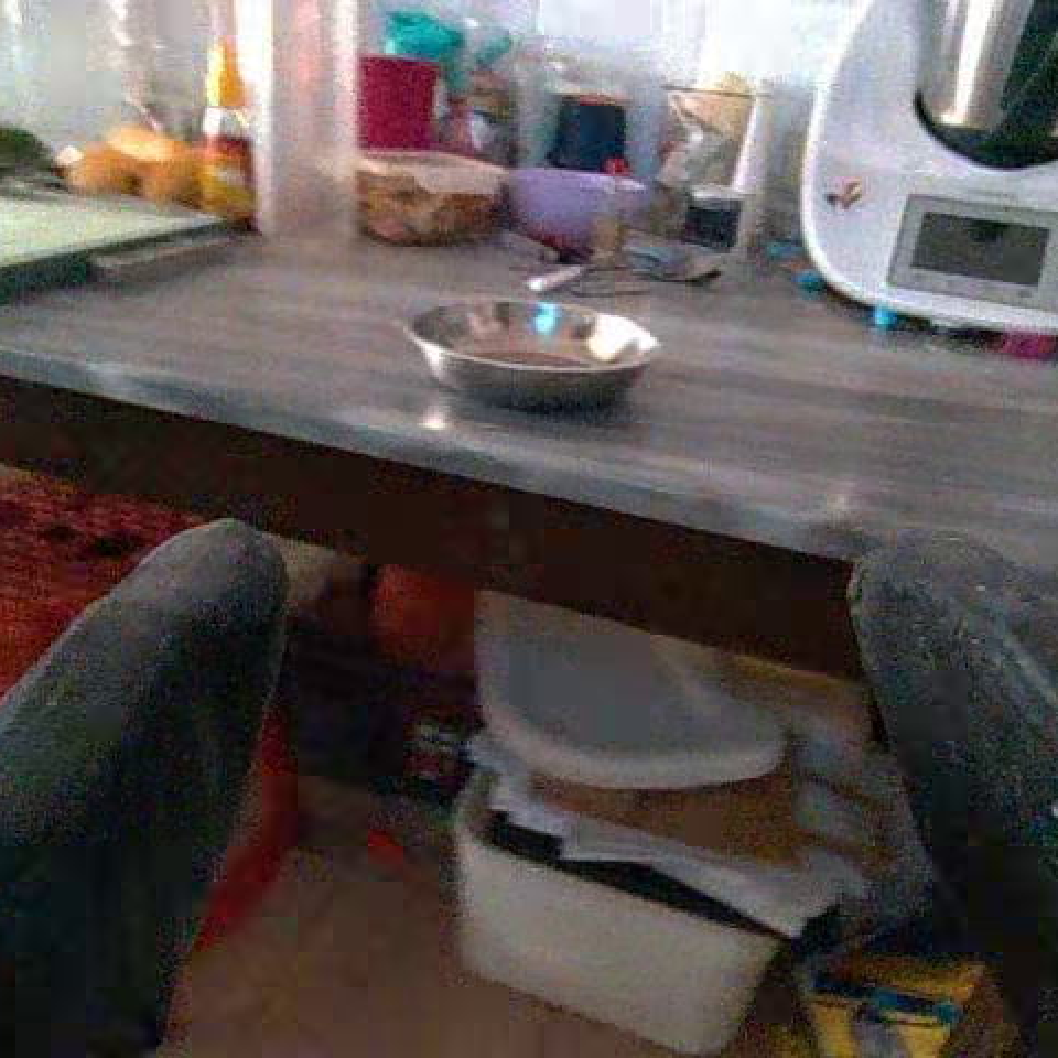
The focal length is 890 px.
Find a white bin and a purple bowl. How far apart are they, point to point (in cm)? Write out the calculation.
White bin: pixel (536, 948), depth: about 85.8 cm
Purple bowl: pixel (556, 203), depth: about 81.1 cm
Offset in the image plane: about 70.4 cm
Depth offset = 85.8 - 81.1 = 4.7 cm
Straight-line distance = sqrt(offset in the image plane^2 + depth offset^2) = sqrt(70.4^2 + 4.7^2) = 70.6 cm
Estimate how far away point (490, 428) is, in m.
0.415
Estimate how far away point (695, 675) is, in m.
0.907
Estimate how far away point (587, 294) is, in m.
0.678
